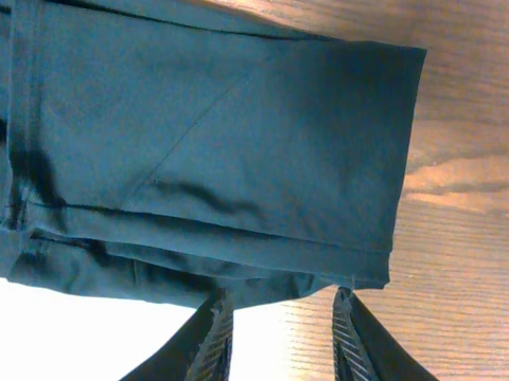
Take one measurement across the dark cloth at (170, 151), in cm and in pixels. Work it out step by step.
Actual span ≈ 24.4 cm
Edge pixels: (6, 135), (402, 175)
Apparent span = √((402 − 6)² + (175 − 135)²) = 398 px
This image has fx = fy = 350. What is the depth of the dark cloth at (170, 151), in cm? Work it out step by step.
Depth = focal length × actual span ÷ apparent span = 350 × 24.4 ÷ 398 = 21.5 cm
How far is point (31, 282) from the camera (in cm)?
21.4
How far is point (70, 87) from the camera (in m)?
0.20
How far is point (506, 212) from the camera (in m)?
0.25
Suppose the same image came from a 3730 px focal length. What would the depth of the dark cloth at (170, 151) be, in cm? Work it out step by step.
Depth = focal length × actual span ÷ apparent span = 3730 × 24.4 ÷ 398 = 228.7 cm
